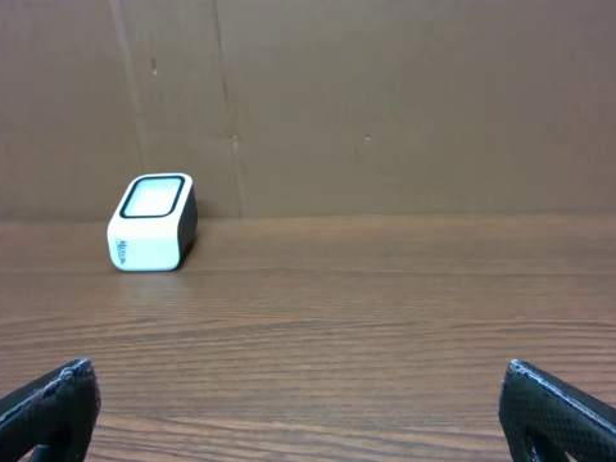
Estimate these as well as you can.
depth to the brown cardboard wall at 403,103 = 55.8 centimetres.
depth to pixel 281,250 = 54.3 centimetres.
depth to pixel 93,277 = 50.8 centimetres.
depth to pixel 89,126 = 61.6 centimetres.
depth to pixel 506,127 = 55.8 centimetres.
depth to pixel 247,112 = 58.4 centimetres.
